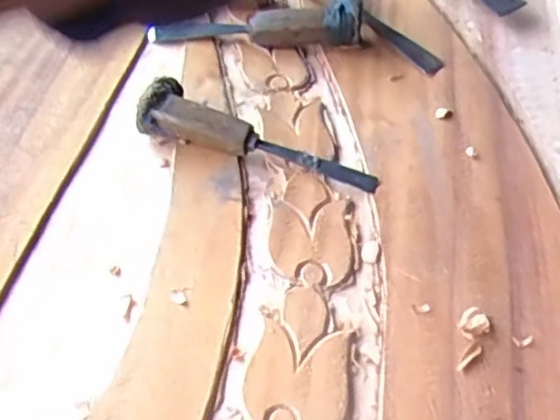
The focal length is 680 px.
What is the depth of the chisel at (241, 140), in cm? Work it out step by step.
Opposite edges: (149, 84), (373, 193)
Actual span ≈ 18.1 cm
Span in pixels = √((373 − 149)² + (193 − 84)²) = 249 px
Depth = focal length × actual span ÷ span in pixels = 680 × 18.1 ÷ 249 = 49.4 cm
